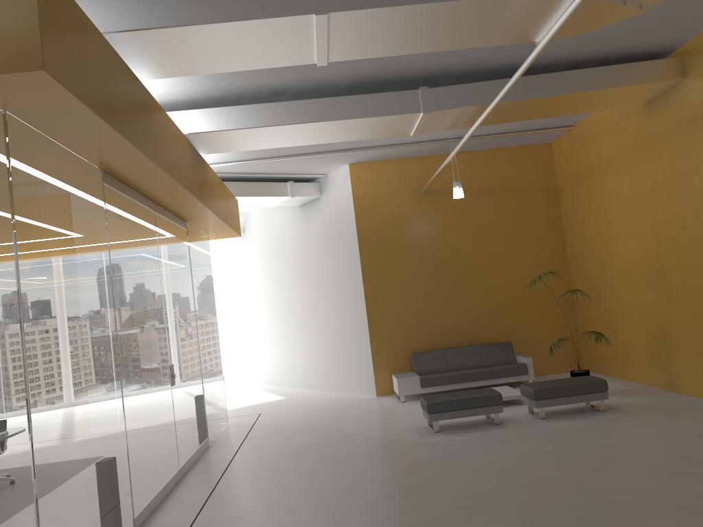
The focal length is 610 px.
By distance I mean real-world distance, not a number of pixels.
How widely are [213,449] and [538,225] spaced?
289 inches

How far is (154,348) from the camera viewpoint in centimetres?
668

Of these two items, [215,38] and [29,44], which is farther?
[215,38]

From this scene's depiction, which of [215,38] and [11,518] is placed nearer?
[11,518]

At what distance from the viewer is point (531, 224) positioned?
39.0ft

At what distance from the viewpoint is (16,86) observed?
3590 millimetres

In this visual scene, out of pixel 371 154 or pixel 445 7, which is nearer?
pixel 445 7

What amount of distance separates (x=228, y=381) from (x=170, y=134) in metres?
12.4

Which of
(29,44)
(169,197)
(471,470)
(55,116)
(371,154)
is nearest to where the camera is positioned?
(29,44)

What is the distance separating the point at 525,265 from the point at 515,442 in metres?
5.47

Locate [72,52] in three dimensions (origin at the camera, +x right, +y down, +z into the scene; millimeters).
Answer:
(-1768, -1338, 3857)

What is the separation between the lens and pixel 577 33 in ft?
19.2

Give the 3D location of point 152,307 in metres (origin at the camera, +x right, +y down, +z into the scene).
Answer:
(-2.22, 0.49, 6.79)

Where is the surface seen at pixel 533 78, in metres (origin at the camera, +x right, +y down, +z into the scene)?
(2.25, -2.29, 7.55)

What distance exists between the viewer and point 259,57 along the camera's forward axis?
5.55 metres

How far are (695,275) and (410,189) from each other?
5.39 meters

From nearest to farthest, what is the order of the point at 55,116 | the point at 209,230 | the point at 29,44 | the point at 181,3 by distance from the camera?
the point at 29,44 → the point at 55,116 → the point at 181,3 → the point at 209,230

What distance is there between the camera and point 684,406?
25.4 ft

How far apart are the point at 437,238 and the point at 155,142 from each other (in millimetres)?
7044

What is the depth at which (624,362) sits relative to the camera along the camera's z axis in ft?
33.0

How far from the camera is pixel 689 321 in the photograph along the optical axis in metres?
8.13

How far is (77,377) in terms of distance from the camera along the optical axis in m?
4.56

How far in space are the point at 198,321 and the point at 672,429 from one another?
20.8ft
